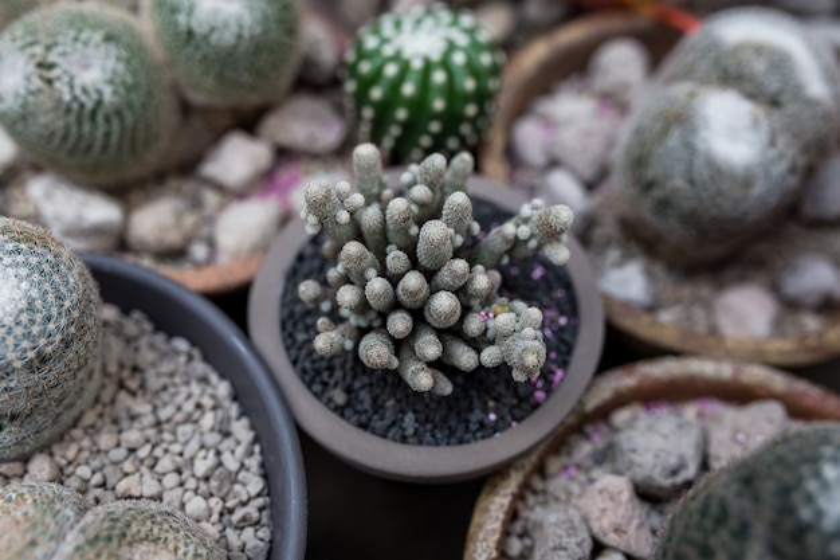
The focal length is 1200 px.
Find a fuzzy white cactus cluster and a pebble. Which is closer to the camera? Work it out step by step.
Fuzzy white cactus cluster: pixel (424, 273), depth ≈ 33.9 cm
Pebble: pixel (77, 212), depth ≈ 40.0 cm
Depths: 33.9 < 40.0
Closer: fuzzy white cactus cluster
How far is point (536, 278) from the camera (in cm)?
37.6
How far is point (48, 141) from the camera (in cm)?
38.2
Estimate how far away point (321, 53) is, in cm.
44.9
